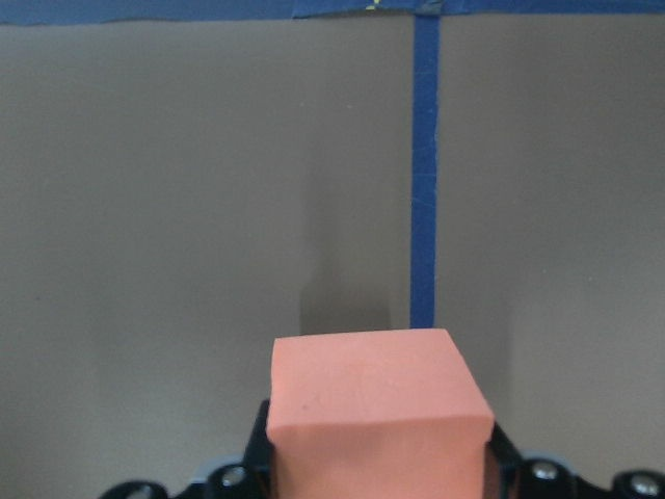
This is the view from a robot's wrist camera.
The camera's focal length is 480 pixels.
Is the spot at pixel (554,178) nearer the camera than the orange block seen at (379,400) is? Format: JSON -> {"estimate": false}
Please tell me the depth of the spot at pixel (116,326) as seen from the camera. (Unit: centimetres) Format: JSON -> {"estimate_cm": 19.6}
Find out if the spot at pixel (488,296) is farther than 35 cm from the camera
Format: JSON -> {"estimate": false}
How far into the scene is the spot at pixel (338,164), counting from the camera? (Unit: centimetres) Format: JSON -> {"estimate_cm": 18.7}
